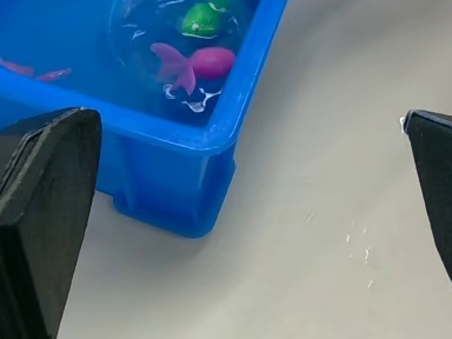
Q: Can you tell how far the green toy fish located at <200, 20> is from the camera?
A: approx. 25.5 centimeters
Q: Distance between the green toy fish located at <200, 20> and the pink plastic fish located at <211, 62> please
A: approx. 3.1 centimeters
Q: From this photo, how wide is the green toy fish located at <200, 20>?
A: approx. 2.0 centimeters
